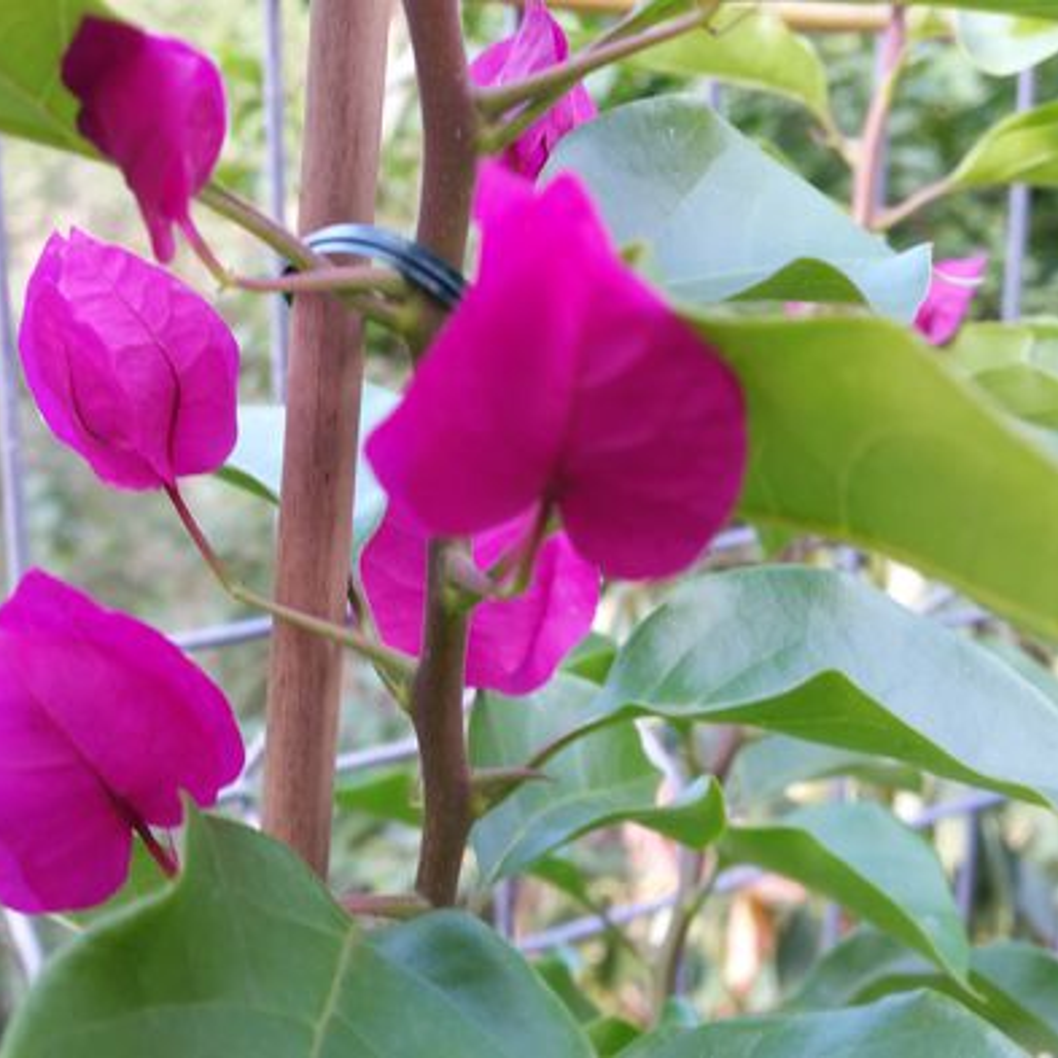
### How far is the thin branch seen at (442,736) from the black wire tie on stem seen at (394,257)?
7 centimeters

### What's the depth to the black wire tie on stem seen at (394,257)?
30 centimeters

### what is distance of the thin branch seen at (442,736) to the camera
33 centimeters

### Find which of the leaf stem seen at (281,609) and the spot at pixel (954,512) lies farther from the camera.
the leaf stem seen at (281,609)

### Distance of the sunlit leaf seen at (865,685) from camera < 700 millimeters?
yes

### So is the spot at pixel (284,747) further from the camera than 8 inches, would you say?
yes

